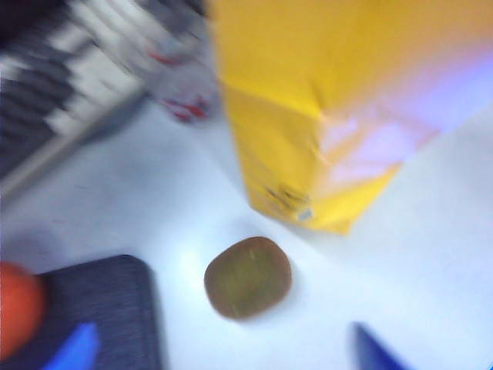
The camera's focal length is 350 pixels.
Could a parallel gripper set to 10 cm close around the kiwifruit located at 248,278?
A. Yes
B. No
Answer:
A
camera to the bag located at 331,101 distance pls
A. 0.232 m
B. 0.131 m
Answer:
B
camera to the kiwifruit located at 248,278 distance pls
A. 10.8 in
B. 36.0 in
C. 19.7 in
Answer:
A
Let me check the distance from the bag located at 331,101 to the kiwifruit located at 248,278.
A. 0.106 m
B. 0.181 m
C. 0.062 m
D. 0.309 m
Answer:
B
